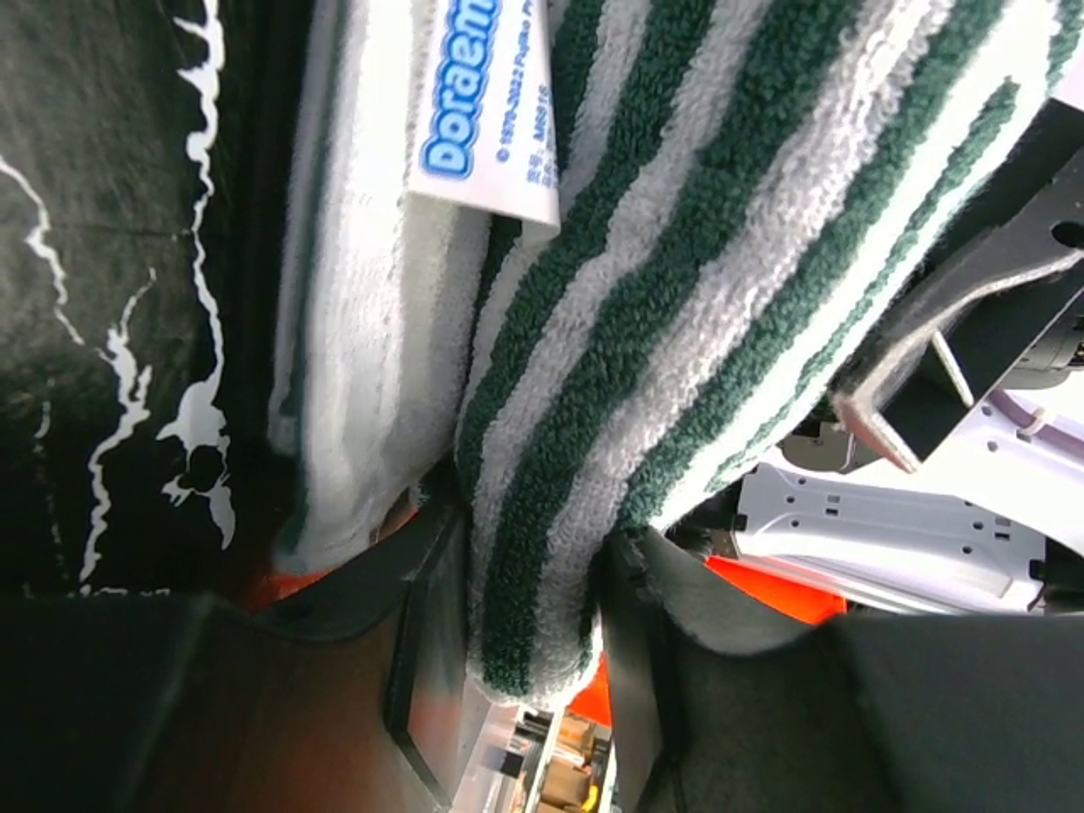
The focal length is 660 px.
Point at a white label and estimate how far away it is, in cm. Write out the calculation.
Location: (486, 143)
Opposite edges: (419, 118), (553, 118)
Size in the image = 553 − 419 = 134 px
Real size ≈ 1.9 cm
Distance = focal length × real size ÷ size in the image = 660 × 1.9 ÷ 134 = 9.4 cm
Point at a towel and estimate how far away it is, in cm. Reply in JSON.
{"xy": [378, 288], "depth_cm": 9.4}
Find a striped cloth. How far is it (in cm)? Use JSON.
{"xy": [769, 156], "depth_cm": 8.5}
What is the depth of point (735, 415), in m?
0.104
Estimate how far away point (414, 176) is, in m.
0.092
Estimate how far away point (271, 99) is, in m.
0.074
